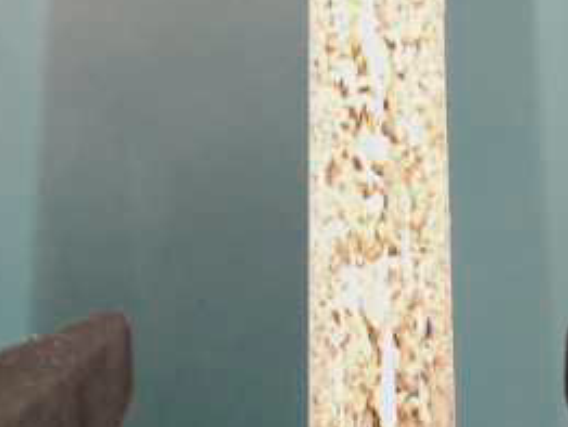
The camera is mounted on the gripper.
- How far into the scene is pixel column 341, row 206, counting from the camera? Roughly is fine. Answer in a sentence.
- That's 15 centimeters.
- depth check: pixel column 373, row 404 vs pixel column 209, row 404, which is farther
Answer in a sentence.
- Pixel column 209, row 404 sits farther back.
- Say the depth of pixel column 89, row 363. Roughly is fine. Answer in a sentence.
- Its depth is about 15 centimeters.
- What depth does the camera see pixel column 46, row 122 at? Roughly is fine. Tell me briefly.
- Maybe 20 centimeters.
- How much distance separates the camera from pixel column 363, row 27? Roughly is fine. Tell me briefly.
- Estimated at 15 centimeters.
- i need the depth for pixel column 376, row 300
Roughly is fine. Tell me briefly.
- Somewhere near 14 centimeters.
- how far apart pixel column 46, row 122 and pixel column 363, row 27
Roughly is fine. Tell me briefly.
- Approximately 7 centimeters.
